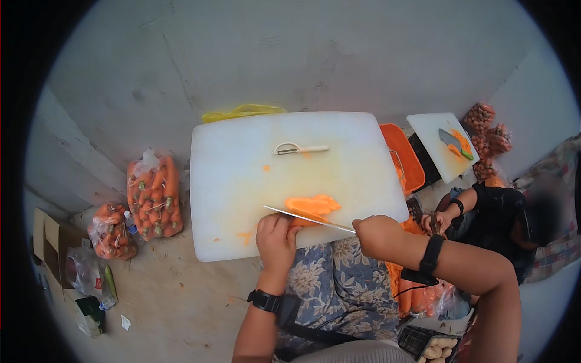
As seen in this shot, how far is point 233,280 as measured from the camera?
28.11 inches

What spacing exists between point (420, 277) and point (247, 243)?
346 mm

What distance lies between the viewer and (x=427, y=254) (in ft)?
0.753

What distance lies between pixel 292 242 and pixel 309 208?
0.086 m

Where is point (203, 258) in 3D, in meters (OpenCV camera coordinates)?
(-0.226, 0.144, 0.341)

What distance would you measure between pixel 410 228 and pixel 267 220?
0.611 meters

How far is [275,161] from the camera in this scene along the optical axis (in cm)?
43.7

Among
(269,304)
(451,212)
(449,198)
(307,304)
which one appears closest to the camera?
(269,304)

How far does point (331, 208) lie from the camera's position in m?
0.427

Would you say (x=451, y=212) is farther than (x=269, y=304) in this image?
Yes

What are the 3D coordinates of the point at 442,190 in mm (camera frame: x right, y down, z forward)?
(986, -11, 1099)

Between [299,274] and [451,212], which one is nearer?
[299,274]

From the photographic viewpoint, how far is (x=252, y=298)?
0.304m

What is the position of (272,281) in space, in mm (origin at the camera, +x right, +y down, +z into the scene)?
(-64, 168, 318)

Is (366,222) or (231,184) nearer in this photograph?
(366,222)

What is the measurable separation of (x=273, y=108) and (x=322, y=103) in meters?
0.256

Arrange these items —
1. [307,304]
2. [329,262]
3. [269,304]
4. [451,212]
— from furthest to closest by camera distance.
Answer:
[451,212], [329,262], [307,304], [269,304]

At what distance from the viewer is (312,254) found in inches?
15.73

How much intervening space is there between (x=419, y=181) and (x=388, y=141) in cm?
22.4

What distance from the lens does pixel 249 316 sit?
0.939 ft

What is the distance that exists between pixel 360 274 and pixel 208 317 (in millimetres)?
713

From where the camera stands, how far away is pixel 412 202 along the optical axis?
711 millimetres

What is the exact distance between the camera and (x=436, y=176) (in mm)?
684
